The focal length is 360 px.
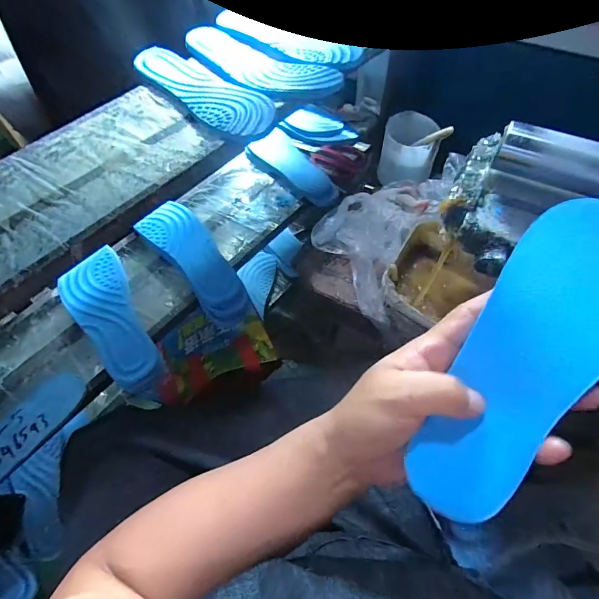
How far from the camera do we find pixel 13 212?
0.380 m

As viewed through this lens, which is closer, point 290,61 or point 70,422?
point 70,422

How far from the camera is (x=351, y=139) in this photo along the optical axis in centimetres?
69.6

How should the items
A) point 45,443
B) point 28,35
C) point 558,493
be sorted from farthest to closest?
point 28,35 → point 558,493 → point 45,443

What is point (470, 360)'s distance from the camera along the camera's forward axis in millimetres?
242

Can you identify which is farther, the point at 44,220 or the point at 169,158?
the point at 169,158

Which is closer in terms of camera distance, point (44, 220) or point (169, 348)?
point (44, 220)

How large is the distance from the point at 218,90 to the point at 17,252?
316 millimetres

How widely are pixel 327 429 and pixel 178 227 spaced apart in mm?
453

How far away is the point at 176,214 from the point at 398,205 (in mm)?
361

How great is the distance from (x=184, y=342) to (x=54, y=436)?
202mm

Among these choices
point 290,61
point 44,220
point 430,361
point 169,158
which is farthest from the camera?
point 290,61

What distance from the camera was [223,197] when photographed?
2.153ft

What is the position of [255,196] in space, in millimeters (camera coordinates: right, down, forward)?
(-80, -189, 655)

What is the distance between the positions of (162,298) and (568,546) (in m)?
0.782

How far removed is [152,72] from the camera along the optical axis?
19.36 inches

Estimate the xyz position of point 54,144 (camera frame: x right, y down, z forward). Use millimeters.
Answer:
(-297, -188, 432)

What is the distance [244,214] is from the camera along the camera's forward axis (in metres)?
0.628

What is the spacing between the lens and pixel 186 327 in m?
0.564

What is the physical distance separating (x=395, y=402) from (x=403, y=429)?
0.019m

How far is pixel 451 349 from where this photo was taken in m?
0.233

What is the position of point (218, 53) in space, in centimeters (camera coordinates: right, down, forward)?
(-11.9, -36.1, 52.3)

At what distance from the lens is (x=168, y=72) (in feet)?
1.623
